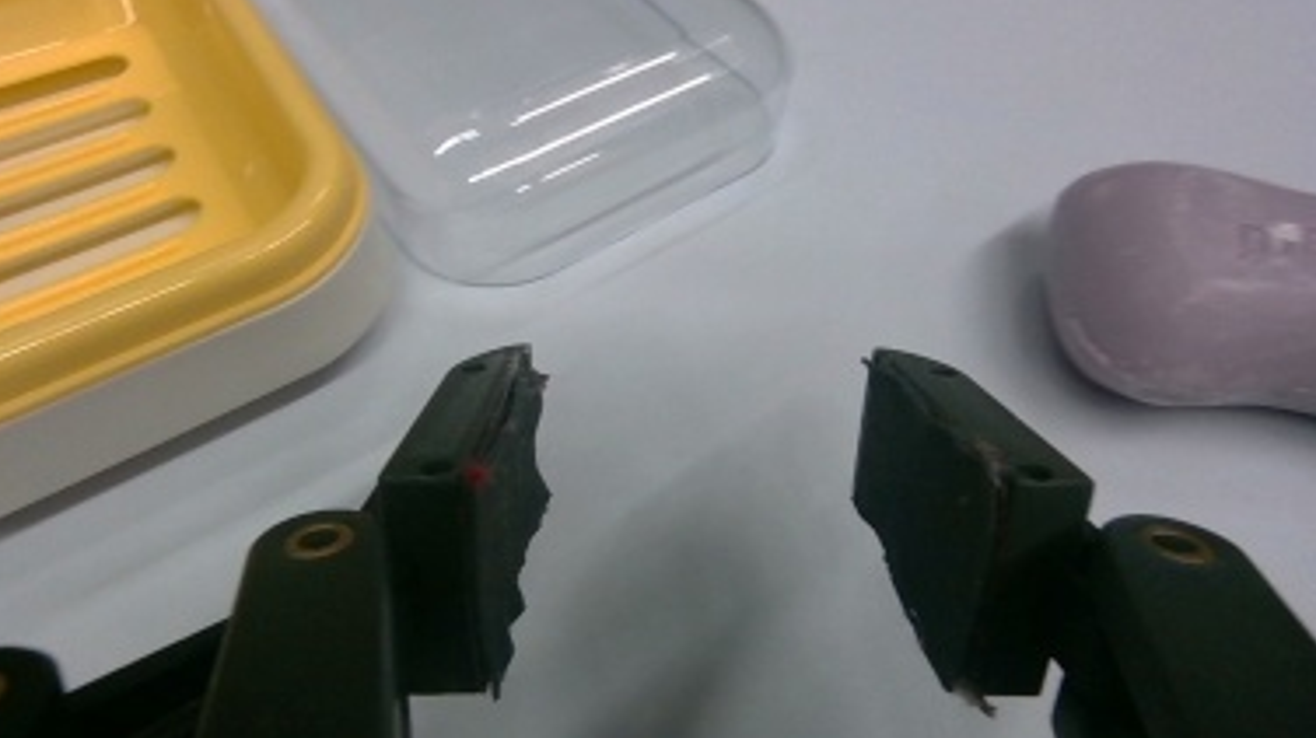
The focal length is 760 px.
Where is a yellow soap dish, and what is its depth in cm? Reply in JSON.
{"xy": [82, 229], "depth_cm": 14.7}
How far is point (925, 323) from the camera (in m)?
0.153
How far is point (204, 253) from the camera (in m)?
0.106
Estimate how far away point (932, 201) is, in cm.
17.1
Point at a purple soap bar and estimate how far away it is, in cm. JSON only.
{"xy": [1219, 288], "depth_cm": 12.3}
